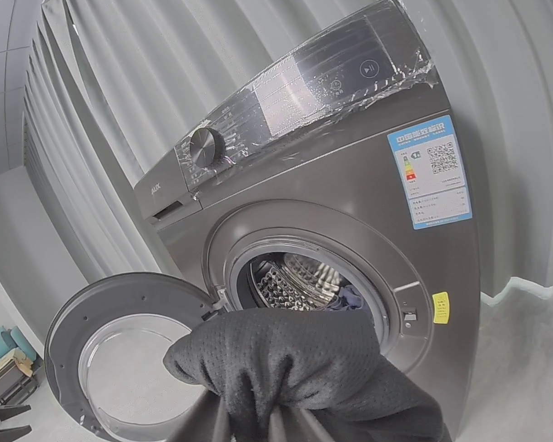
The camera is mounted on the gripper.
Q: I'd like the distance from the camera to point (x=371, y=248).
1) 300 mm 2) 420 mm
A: 1) 300 mm
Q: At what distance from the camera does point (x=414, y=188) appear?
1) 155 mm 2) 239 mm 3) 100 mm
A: 2) 239 mm
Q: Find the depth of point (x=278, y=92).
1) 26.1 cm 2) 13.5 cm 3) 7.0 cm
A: 1) 26.1 cm
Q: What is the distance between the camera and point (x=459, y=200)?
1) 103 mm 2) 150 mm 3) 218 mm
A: 3) 218 mm
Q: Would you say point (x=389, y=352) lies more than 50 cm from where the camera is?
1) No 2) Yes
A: 1) No
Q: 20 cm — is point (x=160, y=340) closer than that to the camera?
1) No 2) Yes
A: 1) No
